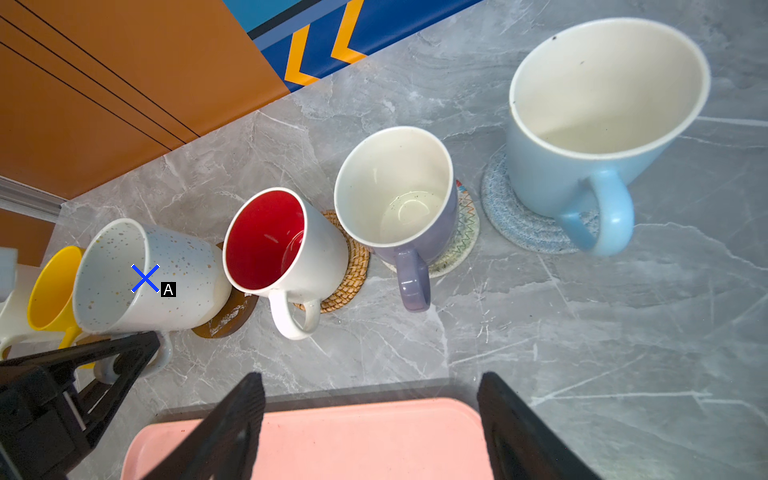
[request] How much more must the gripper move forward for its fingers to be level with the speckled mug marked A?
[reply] 10.9 cm
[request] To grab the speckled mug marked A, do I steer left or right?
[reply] left
